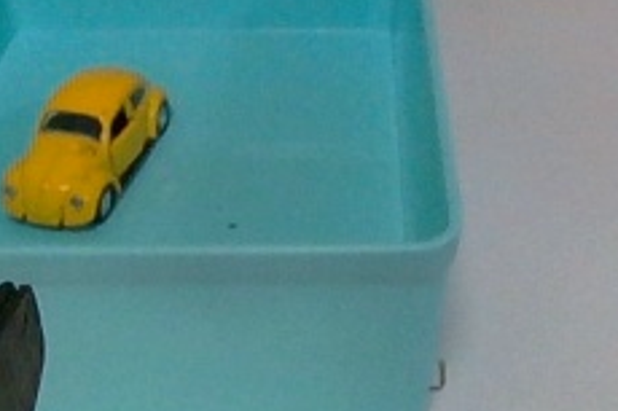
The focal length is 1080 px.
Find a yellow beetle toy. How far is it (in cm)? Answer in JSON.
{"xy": [87, 146], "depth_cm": 46.2}
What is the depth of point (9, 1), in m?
0.608
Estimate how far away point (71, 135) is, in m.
0.464
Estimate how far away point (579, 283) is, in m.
0.472
